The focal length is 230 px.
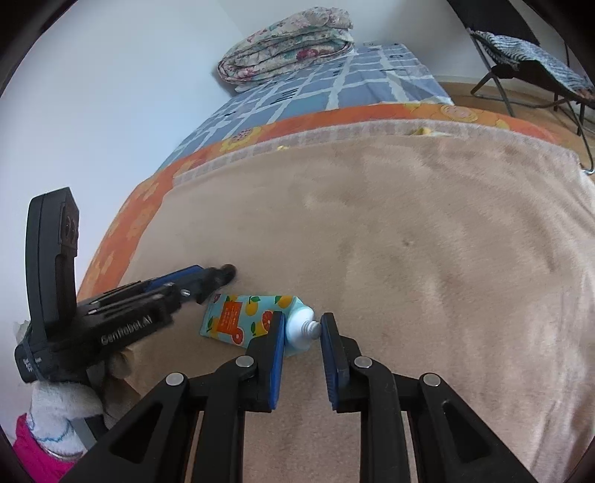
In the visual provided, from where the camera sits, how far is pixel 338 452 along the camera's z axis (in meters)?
0.090

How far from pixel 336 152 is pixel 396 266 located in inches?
5.70

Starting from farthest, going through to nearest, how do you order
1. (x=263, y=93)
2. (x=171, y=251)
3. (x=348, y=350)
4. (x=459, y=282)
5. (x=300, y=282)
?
(x=263, y=93), (x=171, y=251), (x=300, y=282), (x=459, y=282), (x=348, y=350)

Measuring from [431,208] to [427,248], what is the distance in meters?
0.036

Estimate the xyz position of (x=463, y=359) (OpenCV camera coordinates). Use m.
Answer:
(0.089, 0.056, 0.092)

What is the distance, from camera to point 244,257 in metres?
0.191

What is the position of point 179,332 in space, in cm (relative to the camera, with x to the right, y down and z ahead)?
(-10.7, 6.7, 17.7)

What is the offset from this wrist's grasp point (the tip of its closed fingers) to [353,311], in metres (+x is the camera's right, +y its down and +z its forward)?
(0.031, -0.004, 0.004)

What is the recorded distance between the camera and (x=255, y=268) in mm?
181

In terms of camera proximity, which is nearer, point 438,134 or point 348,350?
point 348,350

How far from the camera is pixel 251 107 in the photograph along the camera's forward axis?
0.644m

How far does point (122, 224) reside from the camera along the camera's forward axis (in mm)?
500

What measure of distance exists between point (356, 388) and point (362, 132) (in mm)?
249

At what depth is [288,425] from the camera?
10.8 cm

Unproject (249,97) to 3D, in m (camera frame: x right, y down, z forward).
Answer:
(-0.220, -0.711, 0.808)

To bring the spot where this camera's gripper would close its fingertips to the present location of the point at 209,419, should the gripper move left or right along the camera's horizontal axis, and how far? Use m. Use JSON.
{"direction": "left", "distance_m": 0.025}

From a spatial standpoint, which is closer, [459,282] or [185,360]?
[459,282]

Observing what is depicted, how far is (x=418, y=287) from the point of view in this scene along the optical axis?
12.4 centimetres

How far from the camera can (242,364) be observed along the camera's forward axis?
7.2 centimetres

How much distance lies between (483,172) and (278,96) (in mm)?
699

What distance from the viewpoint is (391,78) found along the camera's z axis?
0.406m

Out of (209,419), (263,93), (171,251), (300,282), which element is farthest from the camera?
(263,93)

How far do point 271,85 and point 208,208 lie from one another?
34.82 inches

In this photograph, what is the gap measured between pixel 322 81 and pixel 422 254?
70.1 centimetres

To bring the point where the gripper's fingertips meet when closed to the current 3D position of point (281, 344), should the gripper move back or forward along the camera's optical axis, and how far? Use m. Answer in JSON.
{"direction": "back", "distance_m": 0.039}

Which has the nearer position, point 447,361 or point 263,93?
point 447,361

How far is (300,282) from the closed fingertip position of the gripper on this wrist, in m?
0.035
